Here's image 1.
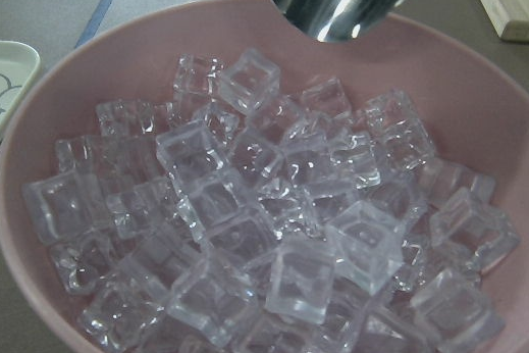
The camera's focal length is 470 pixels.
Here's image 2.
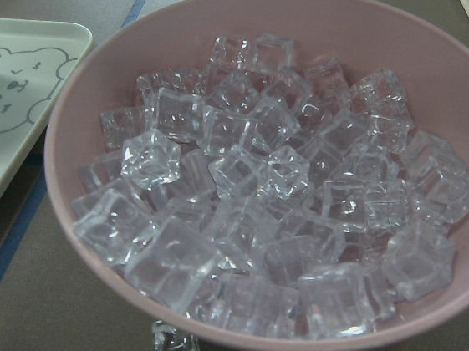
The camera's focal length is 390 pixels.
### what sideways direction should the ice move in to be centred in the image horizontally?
right

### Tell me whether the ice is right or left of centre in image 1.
right

